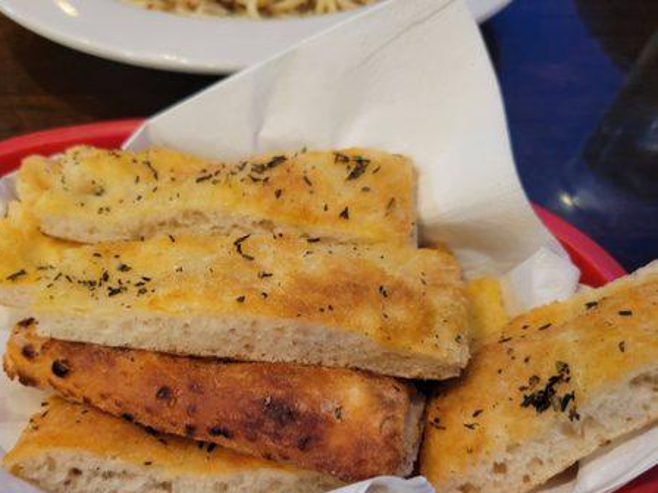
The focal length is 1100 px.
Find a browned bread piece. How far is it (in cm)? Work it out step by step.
Pixel: (237, 404)
Edges: (5, 357), (419, 436)
Size in the image = sqrt((419 - 5)**2 + (436 - 357)**2) = 421 px
Real size ~ 12.4 cm
Distance from the camera = focal length * real size / size in the image = 1100 * 12.4 / 421 = 32.4 cm
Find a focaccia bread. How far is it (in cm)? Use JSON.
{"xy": [241, 297], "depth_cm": 32.4}
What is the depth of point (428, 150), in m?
0.390
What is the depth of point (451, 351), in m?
0.324
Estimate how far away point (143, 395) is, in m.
0.324
